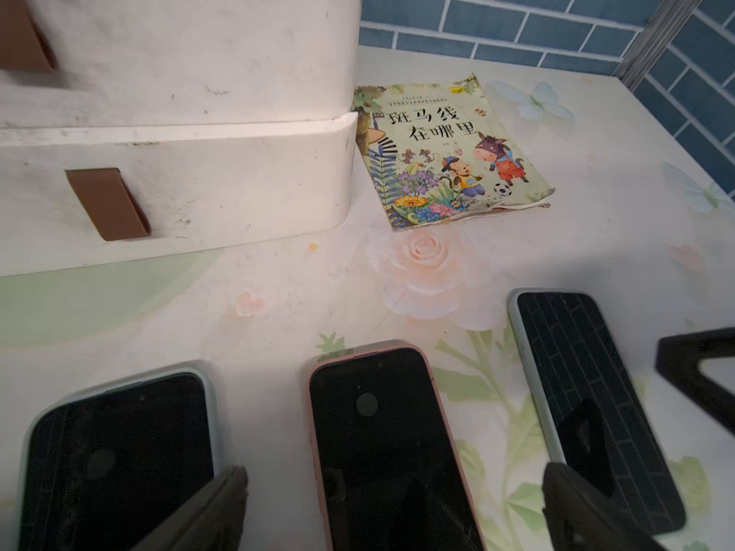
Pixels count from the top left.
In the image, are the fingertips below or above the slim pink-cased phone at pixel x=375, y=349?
below
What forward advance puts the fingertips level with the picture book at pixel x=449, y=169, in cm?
25.4 cm
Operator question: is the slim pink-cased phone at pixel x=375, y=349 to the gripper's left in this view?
yes
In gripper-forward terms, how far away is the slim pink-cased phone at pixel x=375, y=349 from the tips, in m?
0.099 m
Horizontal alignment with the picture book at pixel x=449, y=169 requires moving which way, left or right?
right
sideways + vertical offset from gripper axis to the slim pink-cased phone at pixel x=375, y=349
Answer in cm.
1.2 cm left / 3.0 cm down
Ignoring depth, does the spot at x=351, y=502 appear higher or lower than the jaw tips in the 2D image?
lower
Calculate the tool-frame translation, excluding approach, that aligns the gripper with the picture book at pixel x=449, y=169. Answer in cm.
5.2 cm right / 5.5 cm up
